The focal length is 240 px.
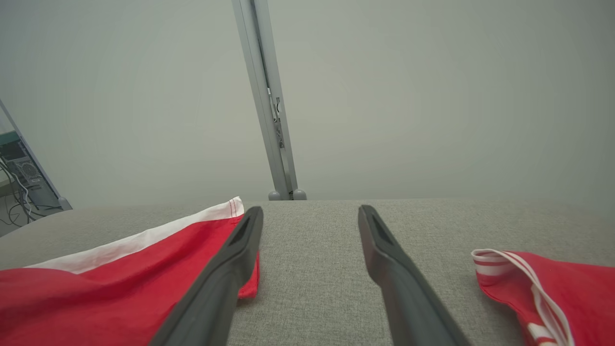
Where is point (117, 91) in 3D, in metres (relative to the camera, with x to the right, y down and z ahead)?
(-0.549, -0.293, 0.673)

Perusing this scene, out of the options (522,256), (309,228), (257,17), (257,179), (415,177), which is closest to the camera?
(522,256)

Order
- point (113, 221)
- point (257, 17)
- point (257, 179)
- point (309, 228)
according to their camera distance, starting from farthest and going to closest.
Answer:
point (257, 179) > point (257, 17) > point (113, 221) > point (309, 228)

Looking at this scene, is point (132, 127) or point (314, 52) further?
point (132, 127)

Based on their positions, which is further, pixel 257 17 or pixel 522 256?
pixel 257 17

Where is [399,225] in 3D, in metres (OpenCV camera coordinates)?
(0.119, 0.044, 0.302)

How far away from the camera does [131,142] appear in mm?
751

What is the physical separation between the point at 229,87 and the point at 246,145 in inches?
6.02

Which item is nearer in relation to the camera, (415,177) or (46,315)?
(46,315)

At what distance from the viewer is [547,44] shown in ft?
1.40

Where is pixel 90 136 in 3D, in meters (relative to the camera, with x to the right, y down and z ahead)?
(-0.726, -0.185, 0.777)

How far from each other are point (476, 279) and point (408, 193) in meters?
0.45

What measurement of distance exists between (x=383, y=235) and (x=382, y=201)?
1.008ft

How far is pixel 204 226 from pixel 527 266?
304mm

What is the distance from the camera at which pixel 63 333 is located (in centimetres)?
17.6

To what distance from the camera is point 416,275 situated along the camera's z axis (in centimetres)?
6.9

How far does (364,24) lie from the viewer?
485 millimetres

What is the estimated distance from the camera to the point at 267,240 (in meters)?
0.30

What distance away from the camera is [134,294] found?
0.22 meters

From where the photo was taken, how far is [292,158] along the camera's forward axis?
2.207ft

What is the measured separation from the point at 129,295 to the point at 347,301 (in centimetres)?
20.1

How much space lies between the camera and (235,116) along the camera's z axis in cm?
63.5

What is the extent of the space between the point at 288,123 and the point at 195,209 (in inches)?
12.92
